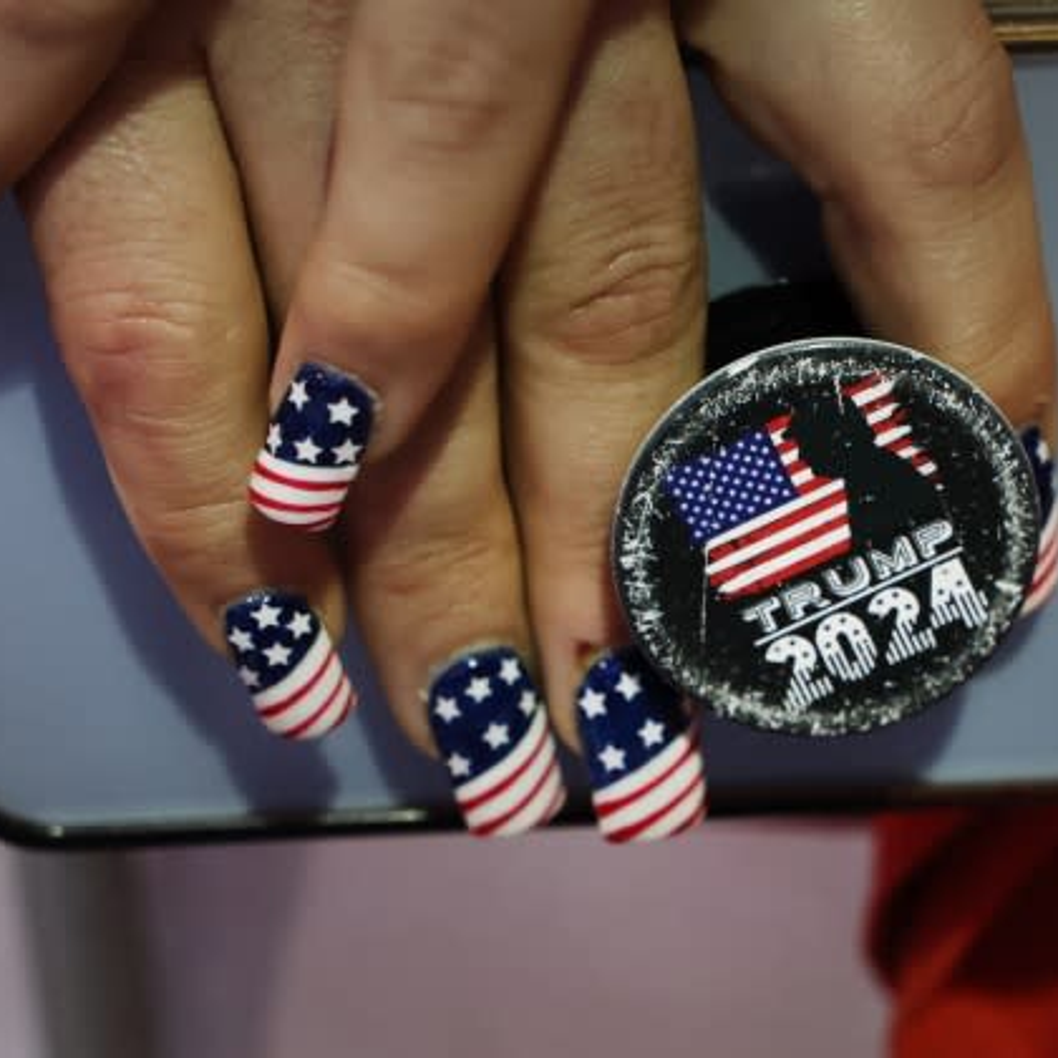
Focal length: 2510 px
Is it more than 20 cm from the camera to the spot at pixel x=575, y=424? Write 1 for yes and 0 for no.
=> 1
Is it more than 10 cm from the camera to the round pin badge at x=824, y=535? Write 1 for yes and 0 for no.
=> 1
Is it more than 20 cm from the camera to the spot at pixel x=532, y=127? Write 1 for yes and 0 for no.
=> 1
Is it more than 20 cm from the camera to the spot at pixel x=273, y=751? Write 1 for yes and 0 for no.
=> 1
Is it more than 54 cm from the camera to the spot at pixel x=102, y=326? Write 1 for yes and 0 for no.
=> 0
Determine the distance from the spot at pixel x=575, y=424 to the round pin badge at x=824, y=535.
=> 29 mm
